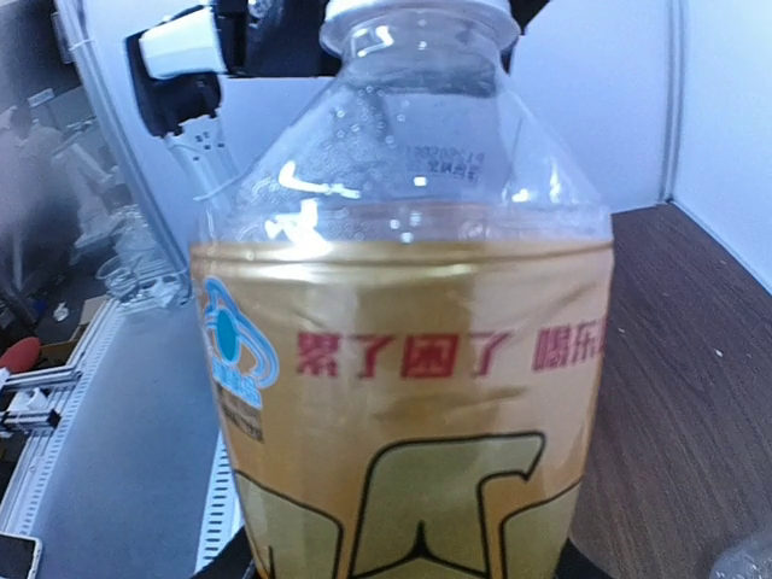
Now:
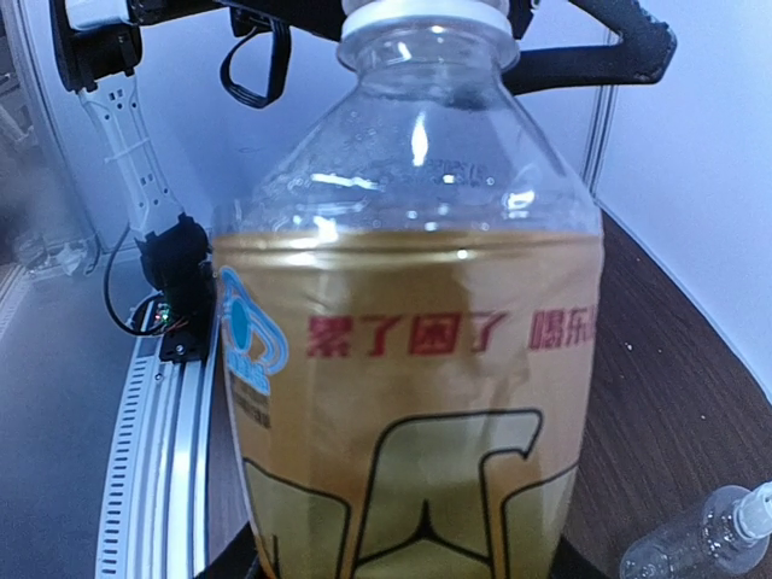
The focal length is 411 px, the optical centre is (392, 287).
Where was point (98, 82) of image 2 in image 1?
[183, 126]
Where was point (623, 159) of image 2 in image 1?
[699, 159]
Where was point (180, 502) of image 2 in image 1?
hidden
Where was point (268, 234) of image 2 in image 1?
moved
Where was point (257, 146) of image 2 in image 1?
hidden
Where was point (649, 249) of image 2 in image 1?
[733, 249]
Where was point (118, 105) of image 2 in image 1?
[206, 146]
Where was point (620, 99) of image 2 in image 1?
[690, 97]
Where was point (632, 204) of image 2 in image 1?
[713, 205]
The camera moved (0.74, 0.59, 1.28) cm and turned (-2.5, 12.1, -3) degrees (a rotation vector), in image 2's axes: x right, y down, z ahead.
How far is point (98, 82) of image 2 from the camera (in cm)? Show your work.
In image 1: (183, 126)
Lens distortion: too large to triangulate
Depth by eye ≈ 31.2 cm
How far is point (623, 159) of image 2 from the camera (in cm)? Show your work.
In image 1: (699, 159)
Lens distortion: too large to triangulate
Depth by eye ≈ 67.8 cm
